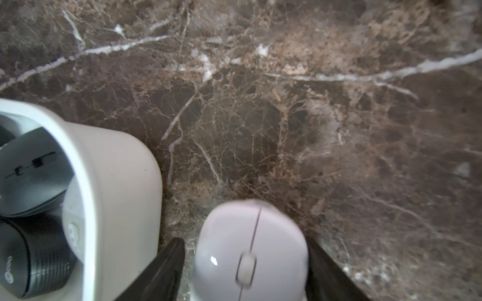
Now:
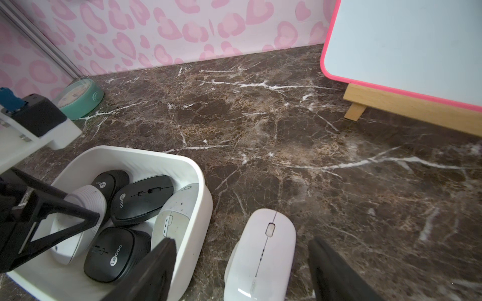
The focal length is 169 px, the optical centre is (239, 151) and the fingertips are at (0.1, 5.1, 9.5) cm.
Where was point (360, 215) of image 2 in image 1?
[436, 177]
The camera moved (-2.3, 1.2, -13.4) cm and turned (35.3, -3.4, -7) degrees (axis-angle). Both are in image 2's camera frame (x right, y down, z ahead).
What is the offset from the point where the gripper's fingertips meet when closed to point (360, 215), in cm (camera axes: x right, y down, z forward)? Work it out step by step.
Same point in image 1: (436, 177)
Lens distortion: small
Corrected for the turn = (436, 177) rotated by (-35.3, 3.4, 7) degrees = (554, 374)
Shift in x = 554 - 360 = 194 px
Pixels from centre = 554 - 239 = 315 px
Depth = (focal length * move right - pixels from centre * move ahead) / shift = (169 * (-2.3) - 315 * (-13.4)) / 194 = (-388.7 - (-4221)) / 194 = 3832.3 / 194 = 19.8 cm
Right of the camera ~ 14.2 cm
Down from the camera ~ 7.0 cm
Offset = (right, down, depth) - fingertips = (14.2, 7.0, 19.8) - (0.1, 5.1, 9.5) = (14.1, 1.9, 10.3) cm
If I closed now, would that point be between the fingertips? no
